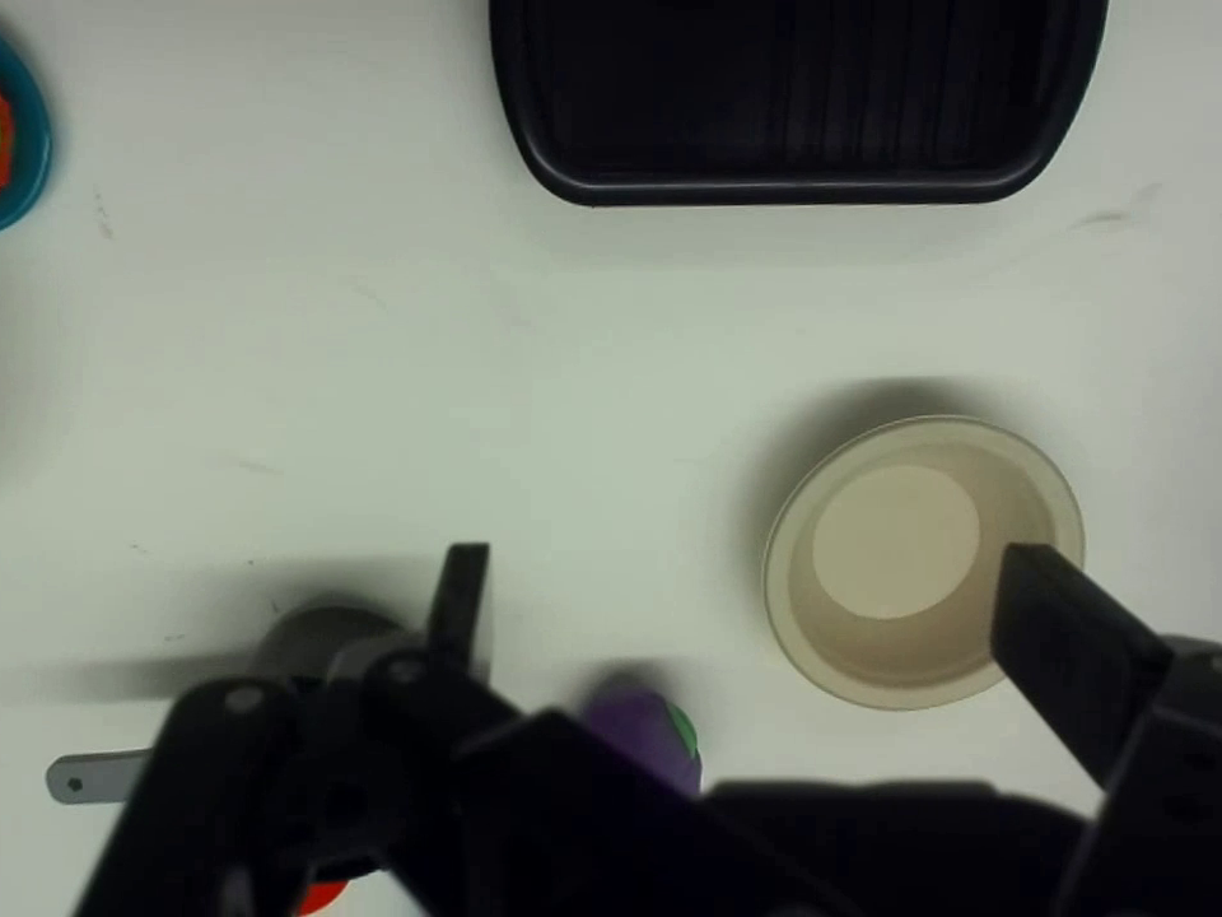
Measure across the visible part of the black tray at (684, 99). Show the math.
True size ≈ 25.1 cm
Edges: (504, 102), (1078, 102)
Size in the image = 1078 − 504 = 574 px
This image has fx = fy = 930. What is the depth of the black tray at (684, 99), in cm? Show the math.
Distance from the camera = focal length × true size ÷ size in the image = 930 × 25.1 ÷ 574 = 40.7 cm
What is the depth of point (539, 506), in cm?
48.6
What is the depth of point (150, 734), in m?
0.52
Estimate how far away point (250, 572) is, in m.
0.49
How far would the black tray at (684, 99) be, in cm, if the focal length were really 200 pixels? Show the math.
Distance from the camera = focal length × true size ÷ size in the image = 200 × 25.1 ÷ 574 = 8.7 cm
